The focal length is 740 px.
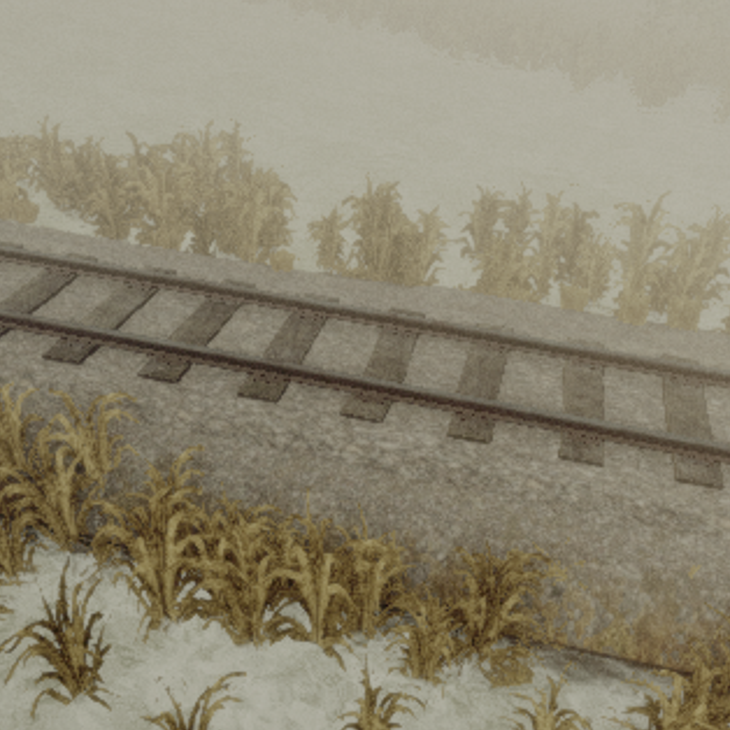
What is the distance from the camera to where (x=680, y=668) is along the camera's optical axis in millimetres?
6536

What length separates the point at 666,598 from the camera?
6.66 m

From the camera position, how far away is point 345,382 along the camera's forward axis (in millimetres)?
8674

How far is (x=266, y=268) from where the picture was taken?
1163 centimetres

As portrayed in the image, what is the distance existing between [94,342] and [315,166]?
34.0 ft

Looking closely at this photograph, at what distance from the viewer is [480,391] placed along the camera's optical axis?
876 centimetres

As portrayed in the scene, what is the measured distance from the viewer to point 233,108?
22.2 m

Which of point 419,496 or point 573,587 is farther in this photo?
point 419,496

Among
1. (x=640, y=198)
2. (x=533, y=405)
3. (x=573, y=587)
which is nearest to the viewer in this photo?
(x=573, y=587)

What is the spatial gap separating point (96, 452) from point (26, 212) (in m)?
7.08

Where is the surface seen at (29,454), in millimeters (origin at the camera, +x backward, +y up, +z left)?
(-7596, -914, 3349)

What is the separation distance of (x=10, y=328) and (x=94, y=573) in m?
3.60

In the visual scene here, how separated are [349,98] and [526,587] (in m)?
19.9

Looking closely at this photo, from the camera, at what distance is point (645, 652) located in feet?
21.7

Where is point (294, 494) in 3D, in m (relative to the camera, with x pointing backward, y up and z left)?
(-7.52, -1.32, 0.70)

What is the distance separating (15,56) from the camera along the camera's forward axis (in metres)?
25.8

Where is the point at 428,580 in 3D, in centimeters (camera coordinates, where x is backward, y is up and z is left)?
(-702, -207, -63)

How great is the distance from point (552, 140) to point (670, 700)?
17.6 meters

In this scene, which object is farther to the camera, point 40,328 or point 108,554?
point 40,328

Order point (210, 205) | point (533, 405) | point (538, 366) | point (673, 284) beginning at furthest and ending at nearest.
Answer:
point (210, 205) → point (673, 284) → point (538, 366) → point (533, 405)

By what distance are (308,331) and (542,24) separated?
2008 cm

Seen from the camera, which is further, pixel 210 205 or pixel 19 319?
pixel 210 205

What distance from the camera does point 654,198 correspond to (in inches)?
684
